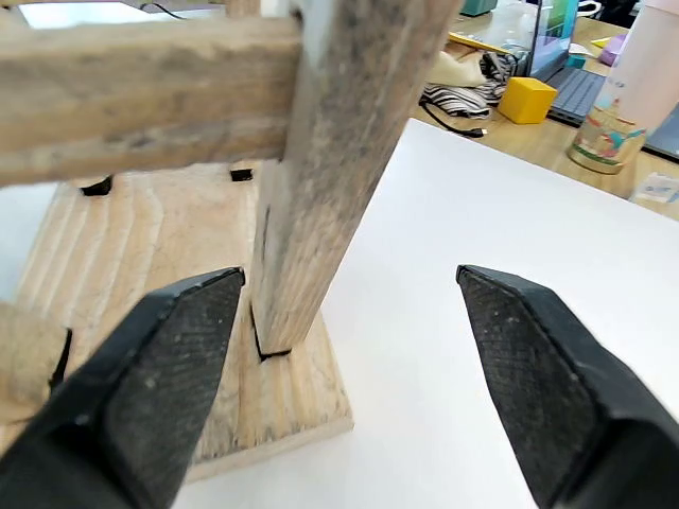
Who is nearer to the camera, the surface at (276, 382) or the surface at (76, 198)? surface at (276, 382)
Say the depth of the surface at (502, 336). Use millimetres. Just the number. 76
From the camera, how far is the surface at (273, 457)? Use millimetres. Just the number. 132
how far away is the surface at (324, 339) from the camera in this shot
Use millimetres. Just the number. 158
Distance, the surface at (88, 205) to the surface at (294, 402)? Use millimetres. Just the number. 185
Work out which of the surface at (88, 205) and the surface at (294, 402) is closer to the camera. surface at (294, 402)
